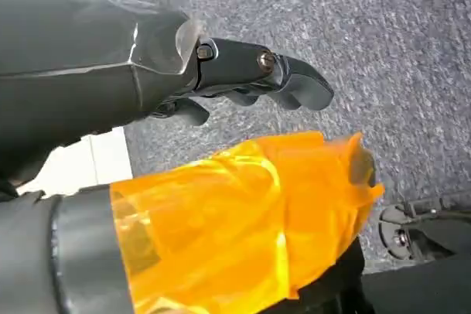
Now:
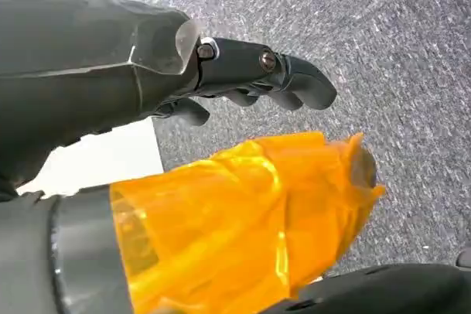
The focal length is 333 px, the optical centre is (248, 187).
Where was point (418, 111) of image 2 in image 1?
[369, 78]
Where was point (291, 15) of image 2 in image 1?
out of view
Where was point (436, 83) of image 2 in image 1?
[388, 53]
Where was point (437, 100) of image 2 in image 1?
[387, 69]
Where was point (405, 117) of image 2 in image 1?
[357, 82]
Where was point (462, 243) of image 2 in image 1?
[388, 201]
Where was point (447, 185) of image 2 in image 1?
[383, 149]
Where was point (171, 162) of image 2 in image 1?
hidden
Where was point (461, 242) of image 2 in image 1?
[386, 200]
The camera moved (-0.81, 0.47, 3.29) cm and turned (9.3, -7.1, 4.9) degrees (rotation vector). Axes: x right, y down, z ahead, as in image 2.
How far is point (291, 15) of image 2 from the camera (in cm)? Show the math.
In image 1: out of view, so can't triangulate
Depth ~ 70.0 cm
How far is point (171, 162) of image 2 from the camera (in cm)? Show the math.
In image 1: hidden, so can't triangulate
Depth ~ 108.1 cm
